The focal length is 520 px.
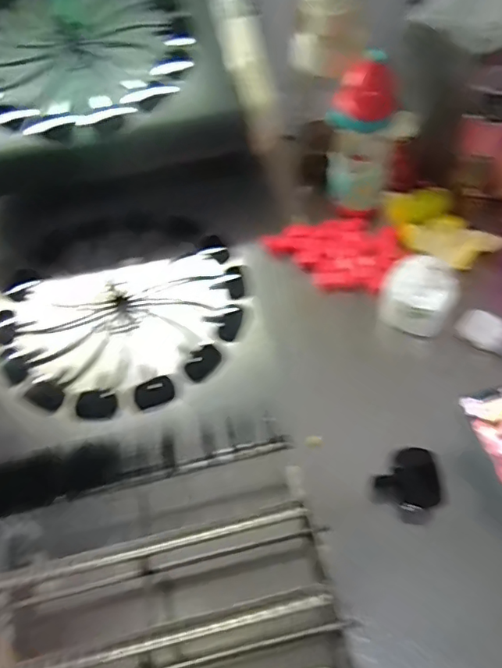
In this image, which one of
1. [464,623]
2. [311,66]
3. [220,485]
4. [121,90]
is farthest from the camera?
[121,90]

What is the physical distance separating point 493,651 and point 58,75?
33.93 inches

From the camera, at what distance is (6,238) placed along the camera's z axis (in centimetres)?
76.6

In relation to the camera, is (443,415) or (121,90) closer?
(443,415)

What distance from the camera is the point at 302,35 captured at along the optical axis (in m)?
0.65

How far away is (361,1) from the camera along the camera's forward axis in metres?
0.62

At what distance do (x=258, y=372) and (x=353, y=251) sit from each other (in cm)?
21.0

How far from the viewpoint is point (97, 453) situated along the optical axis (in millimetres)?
471

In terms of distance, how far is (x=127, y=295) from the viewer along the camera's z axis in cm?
70.6

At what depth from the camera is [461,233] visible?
26.23 inches

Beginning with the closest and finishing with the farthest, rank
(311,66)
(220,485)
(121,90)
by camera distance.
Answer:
(220,485), (311,66), (121,90)

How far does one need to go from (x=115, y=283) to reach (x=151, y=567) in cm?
38.5

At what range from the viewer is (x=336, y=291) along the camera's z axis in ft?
2.22

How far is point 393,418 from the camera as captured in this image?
0.65 metres

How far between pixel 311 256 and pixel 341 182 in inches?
4.81

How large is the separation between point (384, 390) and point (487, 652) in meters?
0.29

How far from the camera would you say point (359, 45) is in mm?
653

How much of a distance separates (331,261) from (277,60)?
37.1cm

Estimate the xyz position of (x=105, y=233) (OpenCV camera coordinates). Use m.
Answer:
(-0.211, -0.146, 0.777)

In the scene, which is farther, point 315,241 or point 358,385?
point 315,241

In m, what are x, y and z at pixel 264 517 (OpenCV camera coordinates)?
(0.012, 0.156, 0.436)

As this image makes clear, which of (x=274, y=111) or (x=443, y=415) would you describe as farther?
(x=274, y=111)

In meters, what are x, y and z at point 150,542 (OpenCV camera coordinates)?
(-0.085, 0.178, 0.441)
